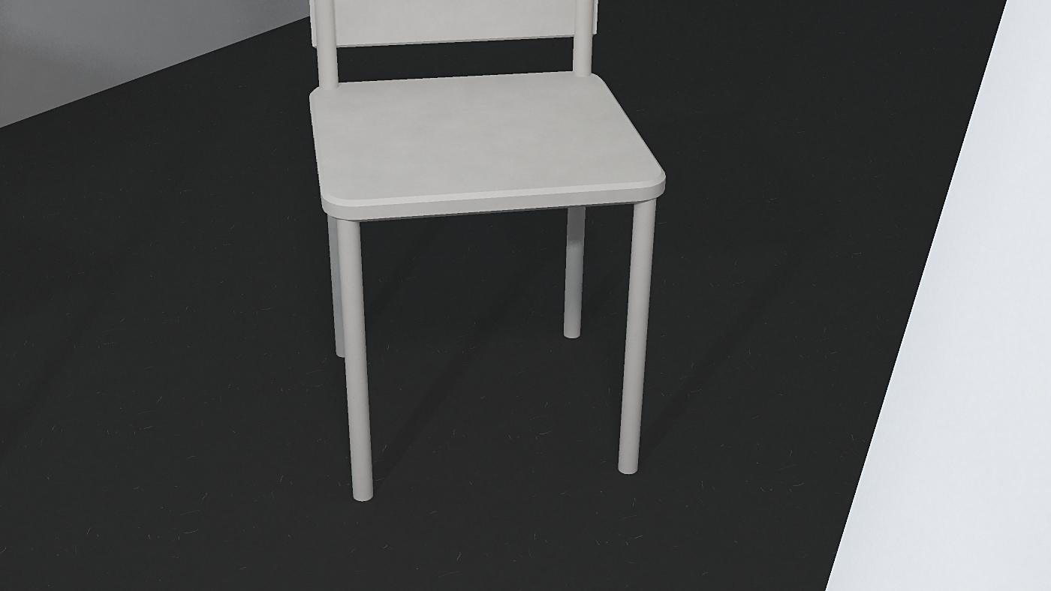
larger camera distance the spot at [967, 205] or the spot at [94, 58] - The spot at [94, 58].
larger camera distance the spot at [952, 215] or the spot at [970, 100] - The spot at [970, 100].
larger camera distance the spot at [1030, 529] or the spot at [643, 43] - The spot at [643, 43].
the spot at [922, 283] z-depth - 15.0 centimeters.
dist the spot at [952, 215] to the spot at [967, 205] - 0.4 centimeters.
